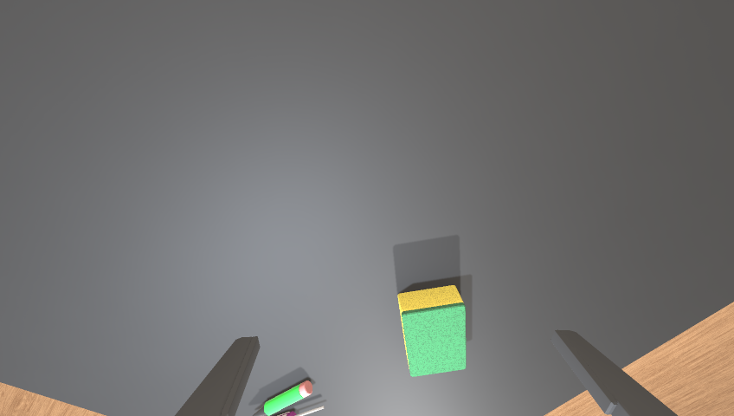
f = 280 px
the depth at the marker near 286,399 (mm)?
About 408 millimeters from the camera.

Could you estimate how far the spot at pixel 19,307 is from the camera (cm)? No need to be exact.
The camera is 34 centimeters from the spot at pixel 19,307.

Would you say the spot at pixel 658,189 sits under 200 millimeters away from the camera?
No

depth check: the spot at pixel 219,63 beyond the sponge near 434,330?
No

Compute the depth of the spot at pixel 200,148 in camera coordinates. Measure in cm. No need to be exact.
27 centimeters.

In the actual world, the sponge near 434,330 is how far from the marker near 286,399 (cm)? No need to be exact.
Straight line: 25 centimeters.

